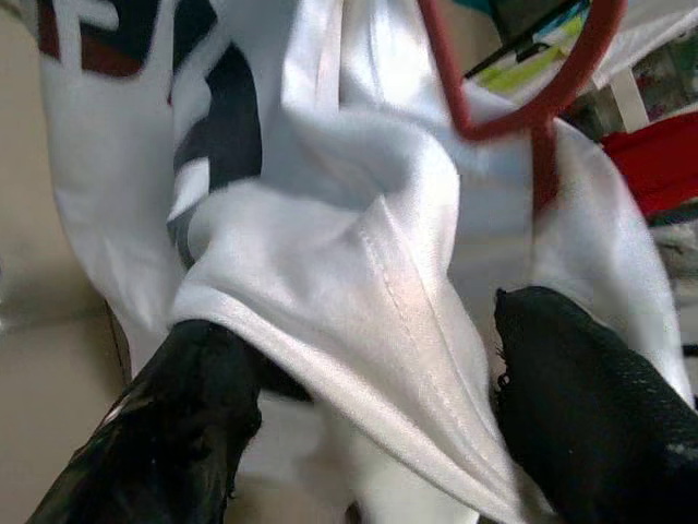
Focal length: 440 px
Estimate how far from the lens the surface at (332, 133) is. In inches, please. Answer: 4.8 in
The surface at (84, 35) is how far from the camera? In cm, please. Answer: 22.4 cm
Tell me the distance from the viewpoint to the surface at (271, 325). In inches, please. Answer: 2.8 in
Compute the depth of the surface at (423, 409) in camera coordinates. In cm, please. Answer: 6.8 cm
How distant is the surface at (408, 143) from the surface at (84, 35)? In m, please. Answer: 0.217 m
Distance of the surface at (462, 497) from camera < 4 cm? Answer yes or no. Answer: No
